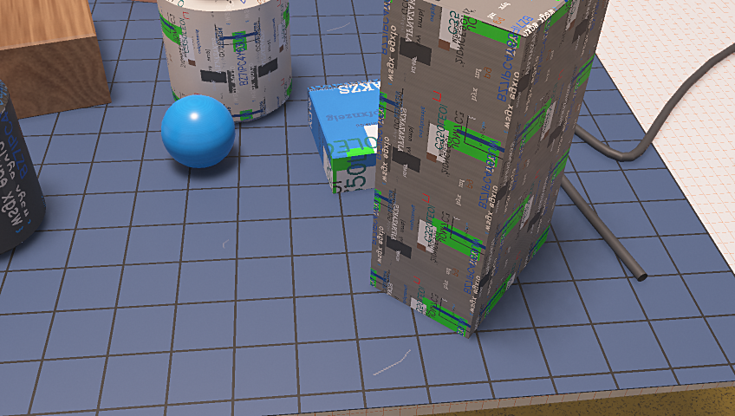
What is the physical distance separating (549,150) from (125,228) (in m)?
0.230

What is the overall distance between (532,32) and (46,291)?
0.269 m

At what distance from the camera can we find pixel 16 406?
0.333 metres

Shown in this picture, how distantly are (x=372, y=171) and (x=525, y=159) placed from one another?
13.6 centimetres

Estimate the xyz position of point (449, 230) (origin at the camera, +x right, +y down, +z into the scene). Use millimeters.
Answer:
(36, 10, 334)

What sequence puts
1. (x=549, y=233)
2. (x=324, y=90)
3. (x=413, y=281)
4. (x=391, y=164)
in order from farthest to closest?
1. (x=324, y=90)
2. (x=549, y=233)
3. (x=413, y=281)
4. (x=391, y=164)

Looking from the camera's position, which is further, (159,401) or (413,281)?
(413,281)

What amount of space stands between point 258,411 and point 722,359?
0.220 m

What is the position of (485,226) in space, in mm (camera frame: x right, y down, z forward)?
(49, 8, 319)

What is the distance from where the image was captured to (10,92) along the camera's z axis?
18.66 inches

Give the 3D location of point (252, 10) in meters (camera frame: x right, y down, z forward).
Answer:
(-0.066, -0.114, 0.440)

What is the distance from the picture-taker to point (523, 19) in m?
0.266

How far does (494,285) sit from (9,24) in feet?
1.110

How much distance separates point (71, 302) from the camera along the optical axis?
37.8 cm

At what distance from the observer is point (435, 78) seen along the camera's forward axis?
0.292m

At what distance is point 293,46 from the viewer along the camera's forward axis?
0.567m

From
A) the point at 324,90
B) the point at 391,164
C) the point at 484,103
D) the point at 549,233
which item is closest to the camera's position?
the point at 484,103

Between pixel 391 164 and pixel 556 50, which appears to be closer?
pixel 556 50

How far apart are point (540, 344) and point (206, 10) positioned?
257 mm

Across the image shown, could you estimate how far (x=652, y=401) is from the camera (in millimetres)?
1183

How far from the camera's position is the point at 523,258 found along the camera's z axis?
0.393m

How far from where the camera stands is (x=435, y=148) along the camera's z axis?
1.024 feet

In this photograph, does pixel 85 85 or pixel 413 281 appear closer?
pixel 413 281
